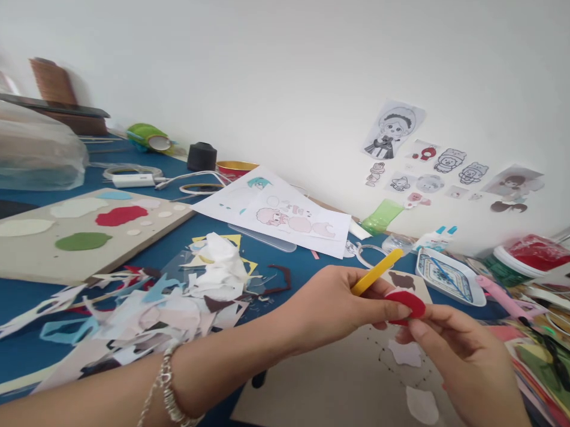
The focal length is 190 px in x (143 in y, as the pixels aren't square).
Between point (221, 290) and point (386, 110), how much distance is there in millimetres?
556

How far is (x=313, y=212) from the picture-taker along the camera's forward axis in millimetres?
485

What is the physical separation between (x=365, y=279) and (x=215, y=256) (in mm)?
213

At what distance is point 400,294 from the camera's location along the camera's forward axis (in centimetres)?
15.2

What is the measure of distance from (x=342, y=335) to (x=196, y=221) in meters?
0.326

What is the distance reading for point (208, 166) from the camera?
0.603m

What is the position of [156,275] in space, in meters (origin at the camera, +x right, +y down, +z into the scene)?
(-0.147, 0.099, 0.280)

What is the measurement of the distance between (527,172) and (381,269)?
0.560m

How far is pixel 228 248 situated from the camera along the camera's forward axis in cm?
30.8

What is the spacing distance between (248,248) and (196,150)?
41.6cm

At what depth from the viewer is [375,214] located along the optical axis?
45.5 centimetres

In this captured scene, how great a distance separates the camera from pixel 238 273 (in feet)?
0.940

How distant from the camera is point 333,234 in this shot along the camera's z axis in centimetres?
41.3

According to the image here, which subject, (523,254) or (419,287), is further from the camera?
(523,254)

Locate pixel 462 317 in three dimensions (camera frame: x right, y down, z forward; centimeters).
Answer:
(15.6, 12.4, 13.7)

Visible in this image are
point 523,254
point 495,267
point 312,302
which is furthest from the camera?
point 495,267

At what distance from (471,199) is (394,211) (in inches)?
9.70

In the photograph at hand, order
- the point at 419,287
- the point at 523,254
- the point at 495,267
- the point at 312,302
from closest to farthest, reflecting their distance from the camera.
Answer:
the point at 312,302 < the point at 419,287 < the point at 523,254 < the point at 495,267

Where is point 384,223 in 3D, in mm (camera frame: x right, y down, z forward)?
(258, 34, 451)

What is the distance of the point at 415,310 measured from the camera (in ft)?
0.482

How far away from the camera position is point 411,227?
1.806ft

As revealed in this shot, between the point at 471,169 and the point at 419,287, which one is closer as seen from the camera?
the point at 419,287
